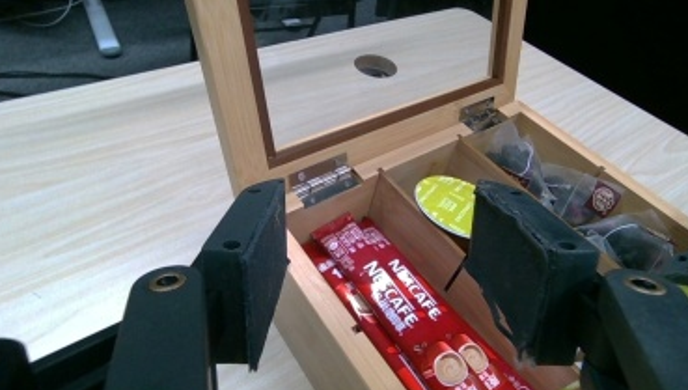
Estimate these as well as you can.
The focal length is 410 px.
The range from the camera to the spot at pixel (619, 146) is 41.9 cm.
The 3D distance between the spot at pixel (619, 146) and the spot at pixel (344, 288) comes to 37.0 cm.
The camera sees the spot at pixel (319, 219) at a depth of 22.7 cm.
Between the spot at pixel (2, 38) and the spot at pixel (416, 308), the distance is 192.7 cm.
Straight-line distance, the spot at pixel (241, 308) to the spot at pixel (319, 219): 15.2 cm.
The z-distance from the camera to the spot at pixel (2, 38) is 147.6 cm.
